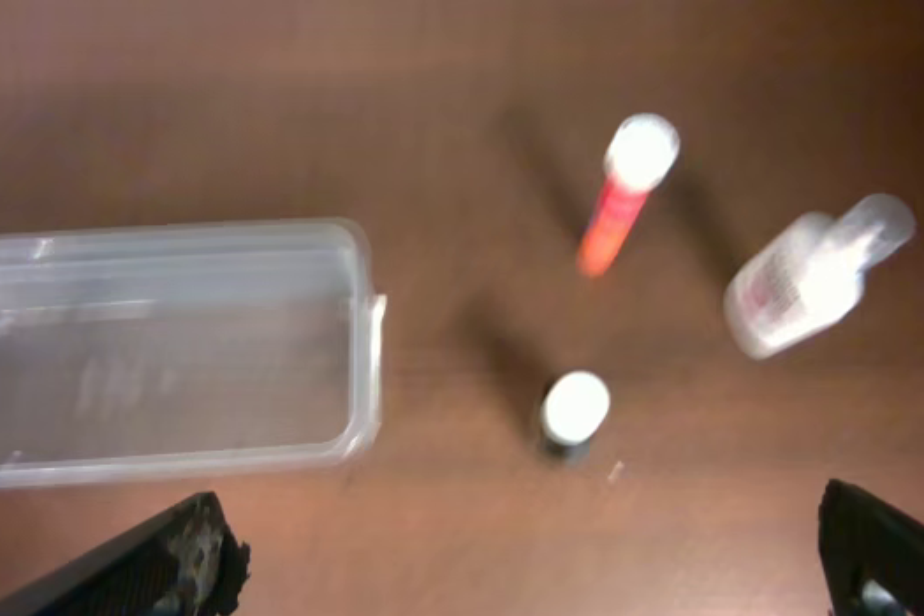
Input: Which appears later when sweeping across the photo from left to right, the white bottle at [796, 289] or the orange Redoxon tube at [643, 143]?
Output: The white bottle
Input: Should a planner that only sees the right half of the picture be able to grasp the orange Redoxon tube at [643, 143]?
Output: Yes
